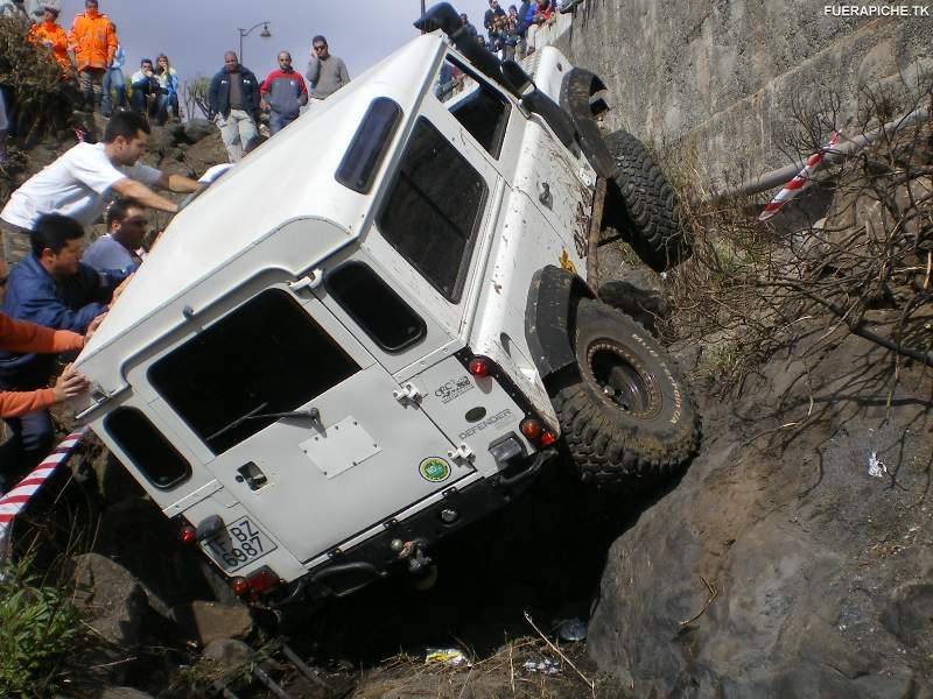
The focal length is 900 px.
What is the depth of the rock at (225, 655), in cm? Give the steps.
Endpoints: (203, 653), (252, 653)
Physical size ≈ 27.6 cm
Size in pixels = 252 − 203 = 49 px
Distance from the camera = focal length × physical size / size in pixels = 900 × 27.6 / 49 = 506.9 cm
